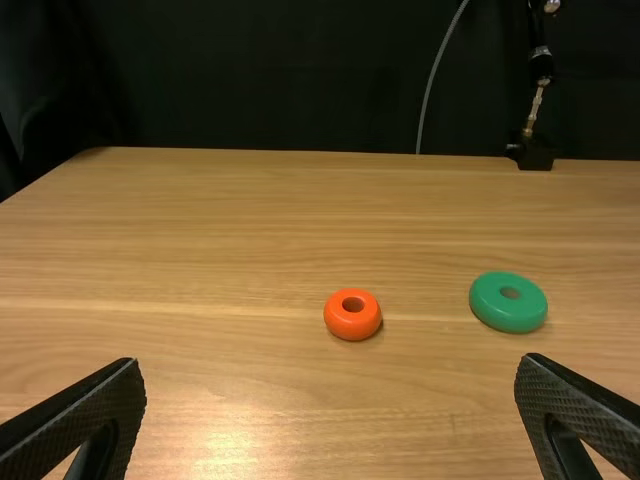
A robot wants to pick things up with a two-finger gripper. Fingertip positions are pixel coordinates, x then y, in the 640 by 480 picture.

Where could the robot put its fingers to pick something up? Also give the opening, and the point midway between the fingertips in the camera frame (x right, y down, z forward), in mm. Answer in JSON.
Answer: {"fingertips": [[456, 289], [558, 326]], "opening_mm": 79, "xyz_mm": [146, 56, 314]}

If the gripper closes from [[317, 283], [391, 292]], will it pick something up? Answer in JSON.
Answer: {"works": false, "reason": "misses"}

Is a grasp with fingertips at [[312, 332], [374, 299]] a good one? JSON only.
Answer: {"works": true}

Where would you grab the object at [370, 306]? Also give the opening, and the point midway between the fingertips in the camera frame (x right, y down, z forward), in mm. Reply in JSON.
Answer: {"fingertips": [[310, 318], [393, 325]], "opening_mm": 63, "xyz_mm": [22, 64, 300]}

